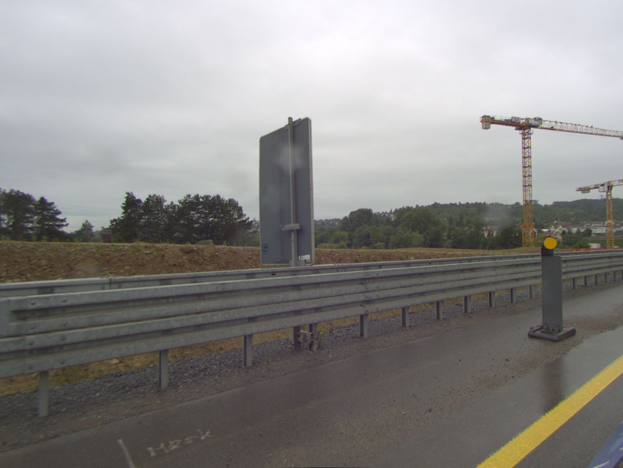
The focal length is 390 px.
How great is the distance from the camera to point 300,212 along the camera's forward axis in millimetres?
5607

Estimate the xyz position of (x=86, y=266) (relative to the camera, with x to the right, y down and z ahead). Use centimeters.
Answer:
(-583, 79, 1025)

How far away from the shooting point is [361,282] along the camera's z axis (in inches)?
224

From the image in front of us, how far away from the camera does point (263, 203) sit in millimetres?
6225

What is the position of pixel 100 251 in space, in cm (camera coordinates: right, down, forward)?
(-585, 47, 1095)

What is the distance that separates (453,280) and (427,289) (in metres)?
0.79

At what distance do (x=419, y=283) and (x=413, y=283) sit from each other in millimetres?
162

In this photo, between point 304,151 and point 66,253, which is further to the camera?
point 66,253

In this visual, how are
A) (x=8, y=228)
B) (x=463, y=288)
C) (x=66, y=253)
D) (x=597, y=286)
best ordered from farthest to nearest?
1. (x=8, y=228)
2. (x=597, y=286)
3. (x=66, y=253)
4. (x=463, y=288)

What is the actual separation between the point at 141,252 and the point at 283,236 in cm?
722

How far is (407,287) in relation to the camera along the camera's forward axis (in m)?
6.29

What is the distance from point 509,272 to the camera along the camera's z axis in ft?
27.5

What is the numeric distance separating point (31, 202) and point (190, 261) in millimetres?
83927

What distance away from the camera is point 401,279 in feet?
20.4

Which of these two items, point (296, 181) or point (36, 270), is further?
point (36, 270)

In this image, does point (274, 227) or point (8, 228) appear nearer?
point (274, 227)

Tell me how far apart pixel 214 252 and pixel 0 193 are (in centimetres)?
8958

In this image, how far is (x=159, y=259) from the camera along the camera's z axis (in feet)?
38.2

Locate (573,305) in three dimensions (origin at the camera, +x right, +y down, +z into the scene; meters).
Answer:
(5.67, 1.49, 8.18)

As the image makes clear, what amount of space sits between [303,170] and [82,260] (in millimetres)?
7599

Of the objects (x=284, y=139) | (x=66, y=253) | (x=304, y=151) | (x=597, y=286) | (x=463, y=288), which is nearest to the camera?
(x=304, y=151)

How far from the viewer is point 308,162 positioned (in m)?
5.47

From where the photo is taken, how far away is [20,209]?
250 feet
